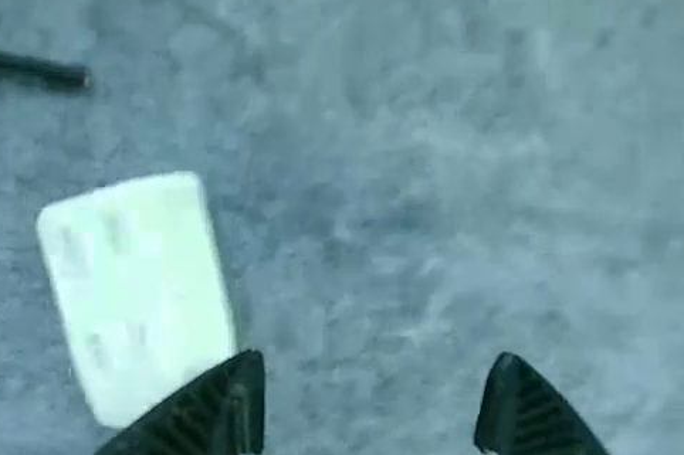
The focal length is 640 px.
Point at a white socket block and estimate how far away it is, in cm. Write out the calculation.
Pixel: (129, 247)
Edges: (63, 320), (222, 278)
Size in the image = √((222 − 63)² + (320 − 278)²) = 164 px
Real size ≈ 3.9 cm
Depth = focal length × real size ÷ size in the image = 640 × 3.9 ÷ 164 = 15.2 cm
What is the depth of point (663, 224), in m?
0.131
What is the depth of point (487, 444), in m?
0.114
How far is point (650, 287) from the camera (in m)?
0.134
